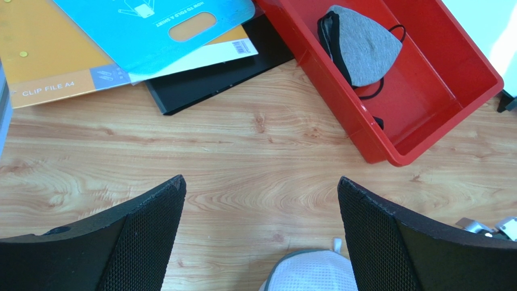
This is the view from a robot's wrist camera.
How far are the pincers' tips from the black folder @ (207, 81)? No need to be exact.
28 cm
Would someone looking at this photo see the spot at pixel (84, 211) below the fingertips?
yes
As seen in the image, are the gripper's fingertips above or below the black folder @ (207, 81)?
below
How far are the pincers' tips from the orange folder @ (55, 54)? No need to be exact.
35 cm
